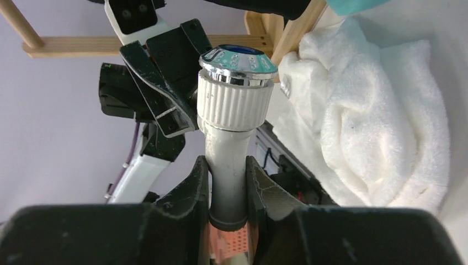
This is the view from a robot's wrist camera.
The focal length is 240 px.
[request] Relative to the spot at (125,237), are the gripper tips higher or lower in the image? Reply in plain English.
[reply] In the image, the gripper tips appear higher than the spot at (125,237).
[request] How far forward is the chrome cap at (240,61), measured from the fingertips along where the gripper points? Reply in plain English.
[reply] That'd be 1.0 cm.
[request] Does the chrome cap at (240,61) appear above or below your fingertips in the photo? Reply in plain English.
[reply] In the photo, the chrome cap at (240,61) is above the fingertips.
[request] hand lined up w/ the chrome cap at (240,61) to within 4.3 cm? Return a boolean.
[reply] false
